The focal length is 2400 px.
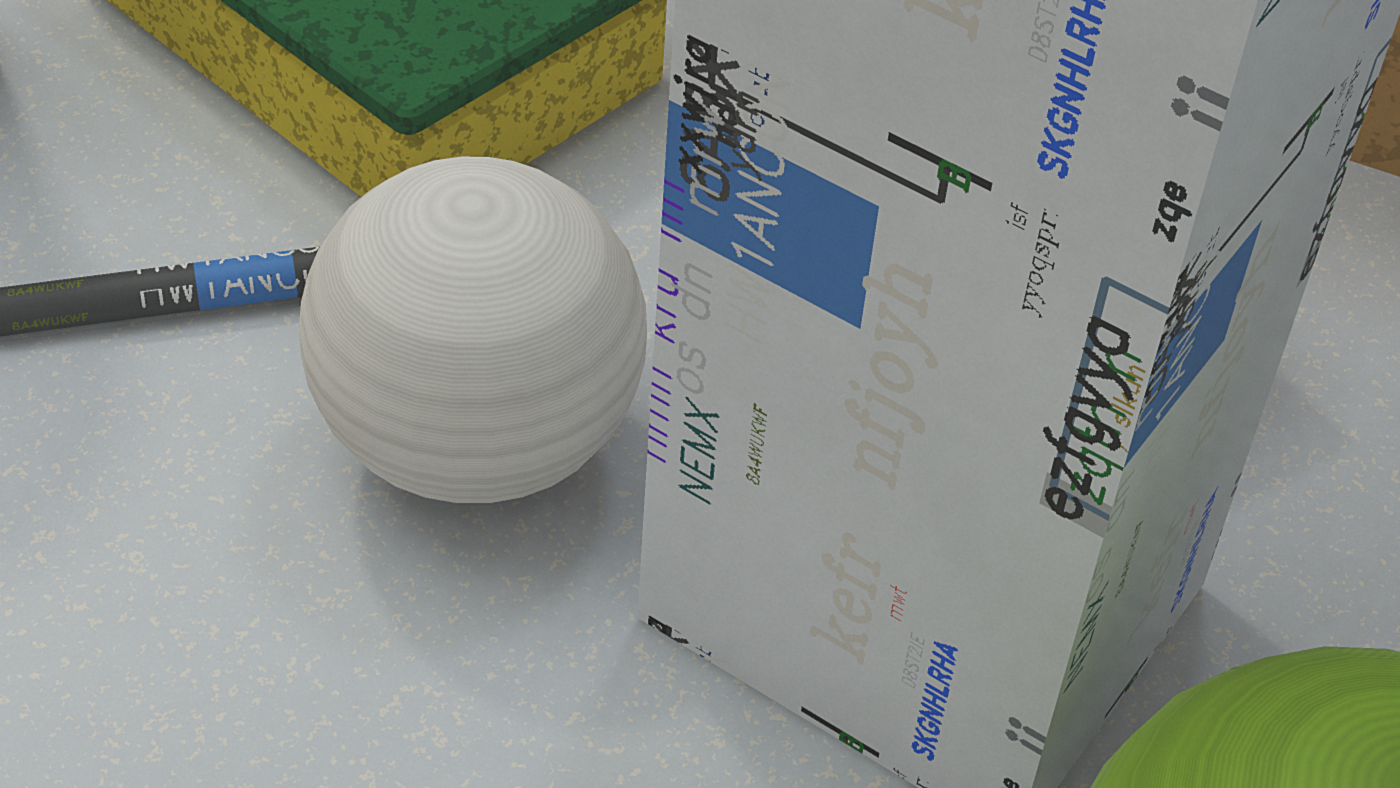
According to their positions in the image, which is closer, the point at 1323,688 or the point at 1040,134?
the point at 1040,134

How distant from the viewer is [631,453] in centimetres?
41.5

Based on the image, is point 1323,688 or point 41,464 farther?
point 41,464

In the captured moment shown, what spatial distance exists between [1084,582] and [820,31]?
84mm

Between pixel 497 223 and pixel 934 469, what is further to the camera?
pixel 497 223

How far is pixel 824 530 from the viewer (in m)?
0.345

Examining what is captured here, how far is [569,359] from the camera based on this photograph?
0.371 metres

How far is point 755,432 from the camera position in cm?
34.1

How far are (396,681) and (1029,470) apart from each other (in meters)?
0.120

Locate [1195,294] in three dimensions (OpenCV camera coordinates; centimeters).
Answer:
(5.9, -1.2, 28.7)

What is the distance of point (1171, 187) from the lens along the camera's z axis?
0.267 metres

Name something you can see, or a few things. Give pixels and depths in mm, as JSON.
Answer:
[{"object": "ball", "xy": [473, 330], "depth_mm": 365}]

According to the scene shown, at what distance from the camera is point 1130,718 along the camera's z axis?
38.3cm

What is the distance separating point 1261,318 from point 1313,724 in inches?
2.43

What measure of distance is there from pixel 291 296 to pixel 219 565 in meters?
0.060

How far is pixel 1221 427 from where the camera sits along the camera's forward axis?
345 mm

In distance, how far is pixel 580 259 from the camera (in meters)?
0.375

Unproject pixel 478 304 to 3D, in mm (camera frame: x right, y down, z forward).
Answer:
(-34, -14, 365)
